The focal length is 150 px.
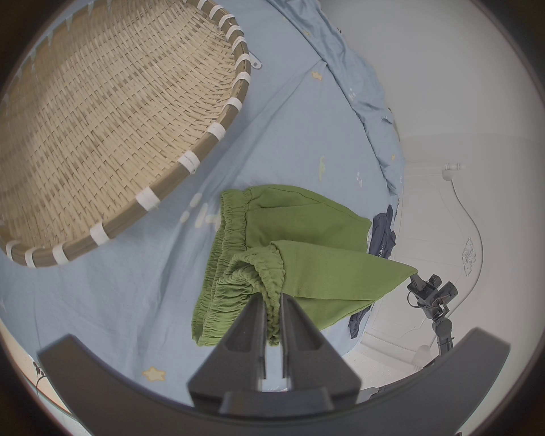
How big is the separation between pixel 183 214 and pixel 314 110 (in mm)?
302

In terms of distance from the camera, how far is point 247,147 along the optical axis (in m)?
0.172

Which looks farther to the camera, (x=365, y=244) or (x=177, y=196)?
(x=365, y=244)

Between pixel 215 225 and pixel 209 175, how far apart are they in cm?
5.4

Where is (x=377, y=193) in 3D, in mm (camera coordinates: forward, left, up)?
(537, -446, 105)

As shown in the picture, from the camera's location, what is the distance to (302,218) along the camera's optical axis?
0.227 meters

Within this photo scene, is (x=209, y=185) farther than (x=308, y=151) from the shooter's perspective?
No

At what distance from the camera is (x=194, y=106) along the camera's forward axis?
4.48 inches

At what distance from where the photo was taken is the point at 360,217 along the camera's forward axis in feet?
1.276

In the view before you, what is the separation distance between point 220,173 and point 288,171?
0.108 meters

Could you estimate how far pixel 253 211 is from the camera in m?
0.175

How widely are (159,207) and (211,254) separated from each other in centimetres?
7.3

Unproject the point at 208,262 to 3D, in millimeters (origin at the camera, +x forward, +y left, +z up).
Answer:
(152, 71, -50)

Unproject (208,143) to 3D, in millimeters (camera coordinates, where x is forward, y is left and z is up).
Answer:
(74, 36, 42)

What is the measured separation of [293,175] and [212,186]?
12.8 centimetres

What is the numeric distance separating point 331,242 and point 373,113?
0.506 metres

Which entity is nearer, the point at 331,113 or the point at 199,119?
the point at 199,119

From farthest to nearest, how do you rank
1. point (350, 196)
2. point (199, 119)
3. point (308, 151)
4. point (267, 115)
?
point (350, 196) → point (308, 151) → point (267, 115) → point (199, 119)

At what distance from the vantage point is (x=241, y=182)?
17.3 centimetres

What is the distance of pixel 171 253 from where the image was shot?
12.9 centimetres

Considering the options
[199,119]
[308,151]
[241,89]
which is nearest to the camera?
[241,89]

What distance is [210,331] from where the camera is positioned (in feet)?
0.401

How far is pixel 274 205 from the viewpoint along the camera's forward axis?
0.647ft
